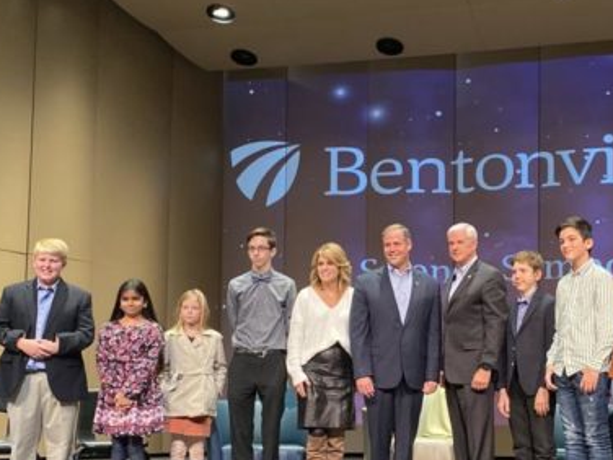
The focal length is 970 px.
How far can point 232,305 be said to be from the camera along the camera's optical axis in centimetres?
522

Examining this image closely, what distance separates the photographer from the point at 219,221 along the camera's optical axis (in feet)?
38.1

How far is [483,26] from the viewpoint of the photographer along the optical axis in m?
10.2

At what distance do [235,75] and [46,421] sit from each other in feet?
25.0

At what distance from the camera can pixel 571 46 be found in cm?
1042

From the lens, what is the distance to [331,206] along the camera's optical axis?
11.0m

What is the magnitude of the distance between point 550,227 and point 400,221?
1.65 metres

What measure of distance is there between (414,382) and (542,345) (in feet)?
2.11

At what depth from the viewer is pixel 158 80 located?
36.2 feet

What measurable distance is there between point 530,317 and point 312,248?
655 centimetres

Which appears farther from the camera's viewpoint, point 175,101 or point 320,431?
point 175,101

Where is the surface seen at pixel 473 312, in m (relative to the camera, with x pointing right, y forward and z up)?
(0.80, 4.61, -0.39)

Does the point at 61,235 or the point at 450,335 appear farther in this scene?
the point at 61,235

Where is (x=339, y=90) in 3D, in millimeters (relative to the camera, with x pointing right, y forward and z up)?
(403, 11300, 1563)

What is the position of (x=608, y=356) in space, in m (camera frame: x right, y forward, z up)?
(1.33, 4.14, -0.55)

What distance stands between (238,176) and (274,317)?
668 cm

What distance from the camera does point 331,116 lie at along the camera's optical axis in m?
11.3

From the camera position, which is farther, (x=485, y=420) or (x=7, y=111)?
(x=7, y=111)

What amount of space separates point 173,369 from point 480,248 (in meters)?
5.72

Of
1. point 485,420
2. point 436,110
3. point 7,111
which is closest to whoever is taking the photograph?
point 485,420

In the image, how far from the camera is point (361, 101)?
11172 mm

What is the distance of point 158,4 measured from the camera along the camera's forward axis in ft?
33.9

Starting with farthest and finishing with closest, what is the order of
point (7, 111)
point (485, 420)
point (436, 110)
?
1. point (436, 110)
2. point (7, 111)
3. point (485, 420)
